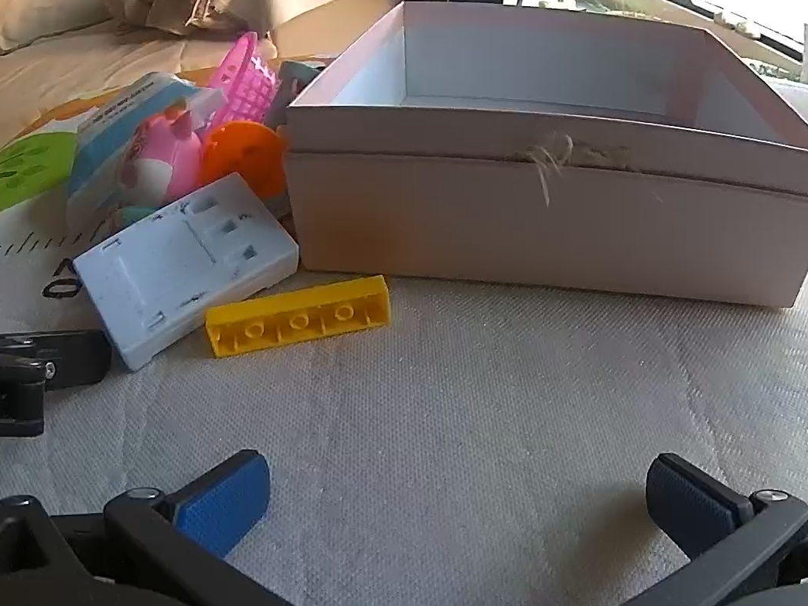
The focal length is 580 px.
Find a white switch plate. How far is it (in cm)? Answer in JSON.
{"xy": [187, 263], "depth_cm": 18.8}
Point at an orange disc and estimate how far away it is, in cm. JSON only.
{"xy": [240, 157], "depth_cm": 21.5}
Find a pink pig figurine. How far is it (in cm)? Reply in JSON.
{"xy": [160, 159], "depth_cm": 20.3}
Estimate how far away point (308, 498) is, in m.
0.147
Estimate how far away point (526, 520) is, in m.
0.143
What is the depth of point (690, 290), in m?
0.205
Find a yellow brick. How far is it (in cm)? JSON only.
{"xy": [298, 314], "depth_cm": 18.6}
